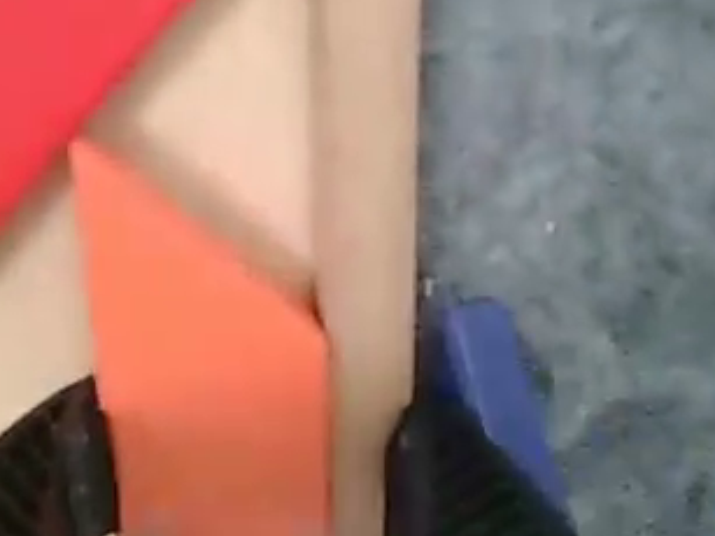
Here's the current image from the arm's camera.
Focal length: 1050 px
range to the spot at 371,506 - 140 mm
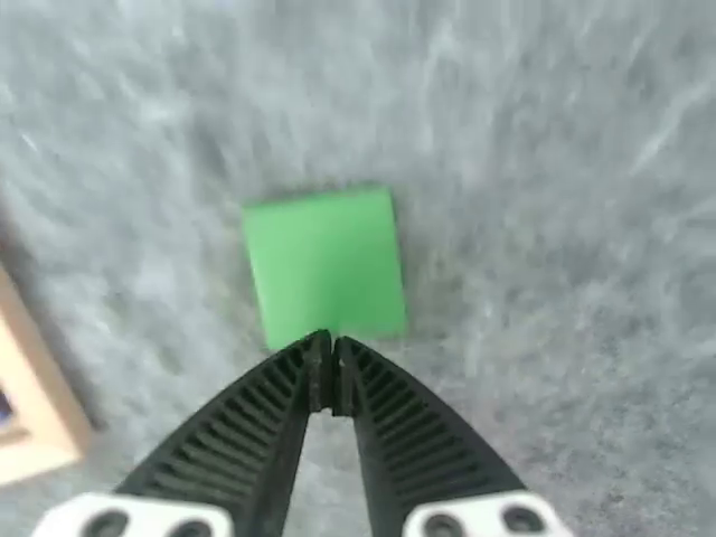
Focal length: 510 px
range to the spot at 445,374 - 144 mm
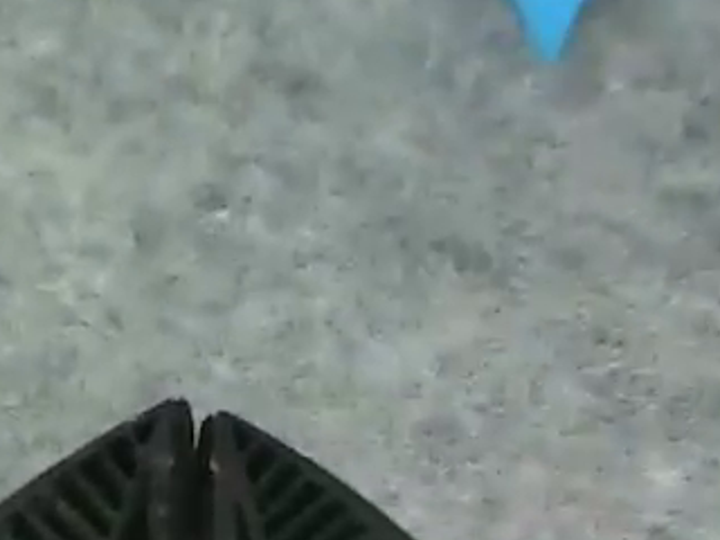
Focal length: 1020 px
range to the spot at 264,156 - 148 mm
